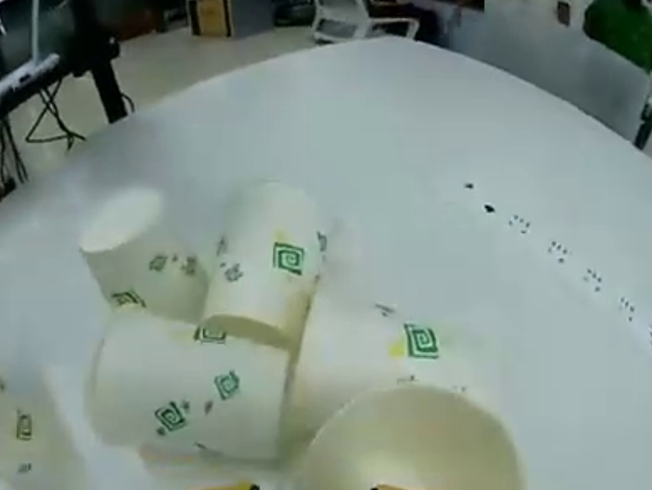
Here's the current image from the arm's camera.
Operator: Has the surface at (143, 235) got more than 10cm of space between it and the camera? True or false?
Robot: true
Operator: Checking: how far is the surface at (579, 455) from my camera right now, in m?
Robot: 0.148m
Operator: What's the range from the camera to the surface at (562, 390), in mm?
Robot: 180mm
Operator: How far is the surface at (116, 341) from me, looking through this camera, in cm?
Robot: 12.4cm
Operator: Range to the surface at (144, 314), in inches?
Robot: 5.5in
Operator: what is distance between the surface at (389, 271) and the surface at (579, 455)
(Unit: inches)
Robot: 7.2in
